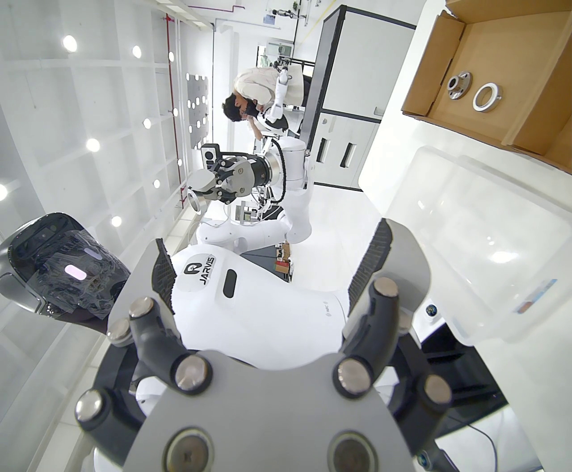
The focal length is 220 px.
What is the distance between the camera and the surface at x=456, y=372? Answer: around 72.2cm
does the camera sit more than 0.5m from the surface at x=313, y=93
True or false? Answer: true
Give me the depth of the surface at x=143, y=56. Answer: around 422.0cm
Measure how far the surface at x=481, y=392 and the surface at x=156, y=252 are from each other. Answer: around 101.7cm
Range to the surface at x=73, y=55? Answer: around 288.6cm
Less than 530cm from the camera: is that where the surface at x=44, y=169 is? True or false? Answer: true
